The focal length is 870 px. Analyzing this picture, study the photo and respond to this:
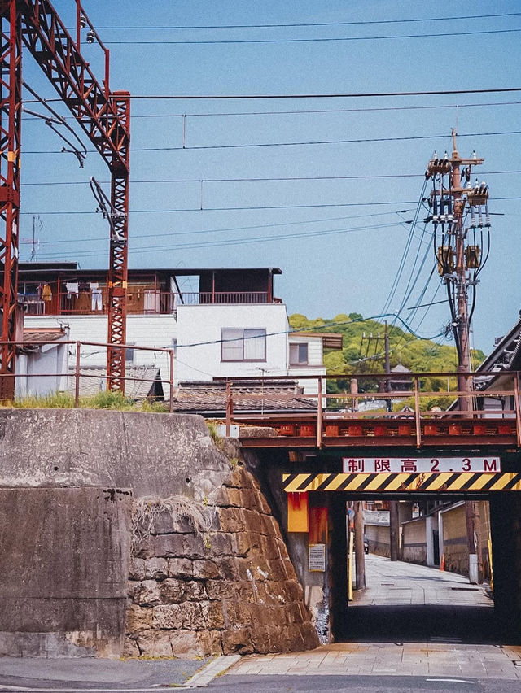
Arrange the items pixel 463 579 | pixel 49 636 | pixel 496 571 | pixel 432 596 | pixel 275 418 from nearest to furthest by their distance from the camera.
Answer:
pixel 49 636, pixel 275 418, pixel 496 571, pixel 432 596, pixel 463 579

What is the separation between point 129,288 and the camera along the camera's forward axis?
1999 inches

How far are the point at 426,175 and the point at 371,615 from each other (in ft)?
60.9

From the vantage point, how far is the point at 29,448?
52.1 feet

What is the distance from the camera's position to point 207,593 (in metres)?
15.9

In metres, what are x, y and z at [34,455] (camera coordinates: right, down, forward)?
(-4.13, 1.99, 15.84)

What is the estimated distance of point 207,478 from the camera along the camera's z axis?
17.0 m

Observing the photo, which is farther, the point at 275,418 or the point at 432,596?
the point at 432,596

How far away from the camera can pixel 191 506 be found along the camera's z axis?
16.4 meters

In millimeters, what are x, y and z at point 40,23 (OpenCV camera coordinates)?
(-5676, -8320, 22312)

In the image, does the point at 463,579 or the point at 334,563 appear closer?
the point at 334,563

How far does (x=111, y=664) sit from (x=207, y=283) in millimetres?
38079

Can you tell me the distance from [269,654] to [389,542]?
5863 centimetres

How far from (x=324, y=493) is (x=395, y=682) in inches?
244

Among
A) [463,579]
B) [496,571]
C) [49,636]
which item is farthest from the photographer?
[463,579]

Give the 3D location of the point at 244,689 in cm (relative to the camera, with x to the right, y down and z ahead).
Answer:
(-24, 514, 1296)

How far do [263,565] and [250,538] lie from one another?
0.63 meters

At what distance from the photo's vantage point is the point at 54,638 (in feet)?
48.6

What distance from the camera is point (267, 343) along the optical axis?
156ft

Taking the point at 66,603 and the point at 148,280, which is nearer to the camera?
the point at 66,603

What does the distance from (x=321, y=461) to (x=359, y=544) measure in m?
19.9

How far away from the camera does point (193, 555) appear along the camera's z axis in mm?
15992

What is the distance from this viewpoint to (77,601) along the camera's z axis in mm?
15047
